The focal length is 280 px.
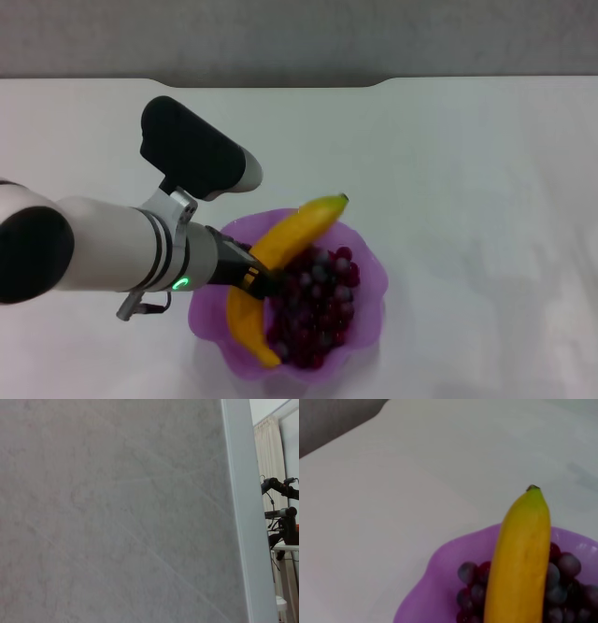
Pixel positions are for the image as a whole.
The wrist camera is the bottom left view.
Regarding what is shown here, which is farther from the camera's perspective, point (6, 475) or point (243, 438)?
point (243, 438)

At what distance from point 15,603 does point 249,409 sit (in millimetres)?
581

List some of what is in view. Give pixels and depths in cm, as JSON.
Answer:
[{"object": "pale grey wall", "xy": [117, 511], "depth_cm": 53.3}]

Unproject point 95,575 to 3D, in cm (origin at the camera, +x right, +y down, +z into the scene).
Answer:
(-10.5, 11.7, 51.7)

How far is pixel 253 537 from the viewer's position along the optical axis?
0.57 metres

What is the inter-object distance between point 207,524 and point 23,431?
387 mm

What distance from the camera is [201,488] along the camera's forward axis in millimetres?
558

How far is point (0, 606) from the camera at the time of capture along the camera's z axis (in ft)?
1.61

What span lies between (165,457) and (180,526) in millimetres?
140

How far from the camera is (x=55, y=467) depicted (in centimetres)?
52.7

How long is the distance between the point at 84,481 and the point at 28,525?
12.6 cm

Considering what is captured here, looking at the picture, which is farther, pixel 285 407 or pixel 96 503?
pixel 285 407

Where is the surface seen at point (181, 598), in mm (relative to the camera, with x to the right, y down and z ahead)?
(54, 164, 535)

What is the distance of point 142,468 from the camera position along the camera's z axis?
54.7 centimetres

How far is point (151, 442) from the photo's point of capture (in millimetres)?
554

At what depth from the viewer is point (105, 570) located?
52.1 centimetres

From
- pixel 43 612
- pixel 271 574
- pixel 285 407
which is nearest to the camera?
pixel 43 612

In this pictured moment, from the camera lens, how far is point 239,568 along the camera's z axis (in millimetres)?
557
